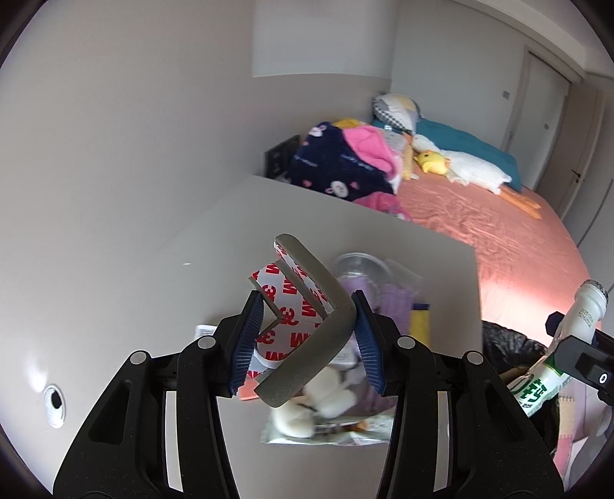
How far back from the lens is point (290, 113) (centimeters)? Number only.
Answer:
54.5
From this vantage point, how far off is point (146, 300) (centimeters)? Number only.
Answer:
25.5
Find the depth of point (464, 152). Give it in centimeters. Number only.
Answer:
135.7
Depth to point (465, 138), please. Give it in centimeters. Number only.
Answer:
144.9
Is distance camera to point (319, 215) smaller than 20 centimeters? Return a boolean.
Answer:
false
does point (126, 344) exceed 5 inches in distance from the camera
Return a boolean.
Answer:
true
